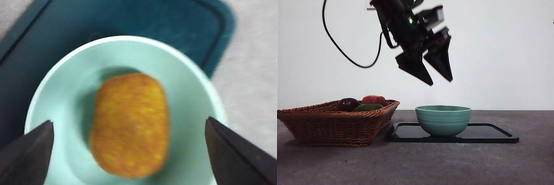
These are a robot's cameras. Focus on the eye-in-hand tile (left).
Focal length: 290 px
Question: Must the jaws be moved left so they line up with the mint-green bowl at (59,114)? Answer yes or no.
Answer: Yes

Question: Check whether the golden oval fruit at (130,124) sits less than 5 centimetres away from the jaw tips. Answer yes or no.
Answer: No

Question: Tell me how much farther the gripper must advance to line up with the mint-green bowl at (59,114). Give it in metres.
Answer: Around 0.078 metres

